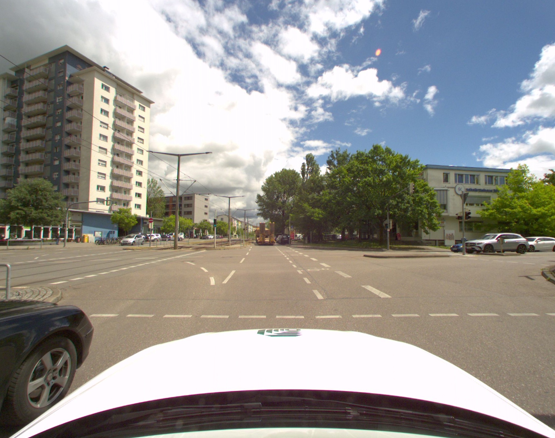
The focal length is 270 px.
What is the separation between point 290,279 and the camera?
28.8 ft

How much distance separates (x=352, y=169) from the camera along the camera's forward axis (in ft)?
101

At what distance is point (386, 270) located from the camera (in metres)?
10.4

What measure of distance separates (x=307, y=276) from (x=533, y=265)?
32.6ft

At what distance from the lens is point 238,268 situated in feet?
38.1

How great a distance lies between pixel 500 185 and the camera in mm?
37063

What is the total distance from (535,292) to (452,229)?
116 feet

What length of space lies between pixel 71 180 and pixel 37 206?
22038 mm

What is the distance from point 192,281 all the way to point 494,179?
4417 centimetres

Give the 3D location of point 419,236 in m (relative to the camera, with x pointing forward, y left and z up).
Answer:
(37.28, -19.64, -2.39)

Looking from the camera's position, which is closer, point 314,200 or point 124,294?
point 124,294

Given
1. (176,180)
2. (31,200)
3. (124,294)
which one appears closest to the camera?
(124,294)

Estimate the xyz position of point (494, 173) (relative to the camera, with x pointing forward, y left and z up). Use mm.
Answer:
(37136, -29686, 6152)

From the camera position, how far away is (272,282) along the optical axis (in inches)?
320

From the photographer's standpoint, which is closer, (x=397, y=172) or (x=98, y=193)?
(x=397, y=172)

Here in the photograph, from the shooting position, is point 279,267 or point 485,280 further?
point 279,267

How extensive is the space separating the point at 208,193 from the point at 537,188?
38.0m

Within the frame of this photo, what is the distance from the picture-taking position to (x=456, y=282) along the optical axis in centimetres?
781

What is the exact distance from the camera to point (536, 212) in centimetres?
2983

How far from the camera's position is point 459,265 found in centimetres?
1149

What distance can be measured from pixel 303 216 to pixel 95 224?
137 ft

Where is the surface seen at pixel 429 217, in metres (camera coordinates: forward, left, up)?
(29.33, -16.50, 0.17)

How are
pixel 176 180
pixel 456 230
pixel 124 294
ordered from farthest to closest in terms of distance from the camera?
pixel 456 230
pixel 176 180
pixel 124 294
